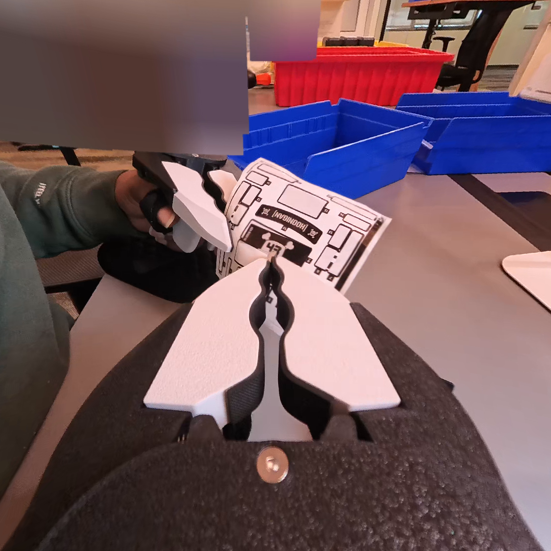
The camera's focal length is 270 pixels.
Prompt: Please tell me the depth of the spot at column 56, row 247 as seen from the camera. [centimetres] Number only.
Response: 32.8

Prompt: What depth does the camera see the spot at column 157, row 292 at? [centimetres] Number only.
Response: 29.3

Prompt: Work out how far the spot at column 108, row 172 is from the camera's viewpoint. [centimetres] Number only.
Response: 29.1

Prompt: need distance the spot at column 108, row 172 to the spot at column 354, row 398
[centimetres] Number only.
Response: 33.5

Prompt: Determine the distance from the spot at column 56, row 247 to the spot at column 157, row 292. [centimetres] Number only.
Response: 15.5

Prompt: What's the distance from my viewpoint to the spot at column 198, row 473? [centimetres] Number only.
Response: 4.8

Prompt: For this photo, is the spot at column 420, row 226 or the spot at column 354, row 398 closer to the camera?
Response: spot at column 354, row 398

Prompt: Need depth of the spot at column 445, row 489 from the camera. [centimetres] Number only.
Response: 4.6

